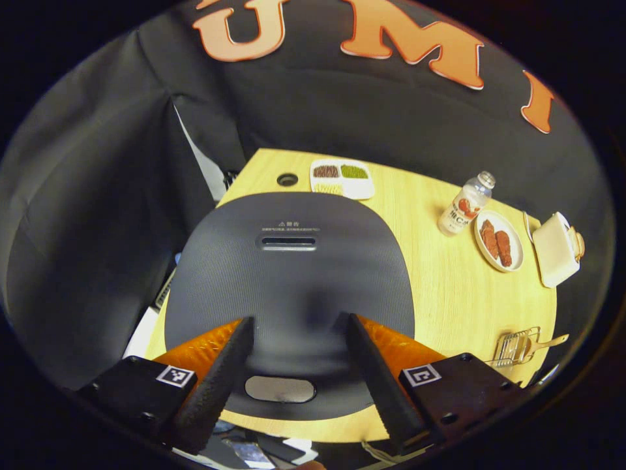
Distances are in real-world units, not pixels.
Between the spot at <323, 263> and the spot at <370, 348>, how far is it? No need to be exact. About 3 inches apart.
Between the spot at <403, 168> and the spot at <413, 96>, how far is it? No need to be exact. About 10 inches apart.
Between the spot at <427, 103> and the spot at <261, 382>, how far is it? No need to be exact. About 24 inches apart.
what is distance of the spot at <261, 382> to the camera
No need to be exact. About 4 inches from the camera.
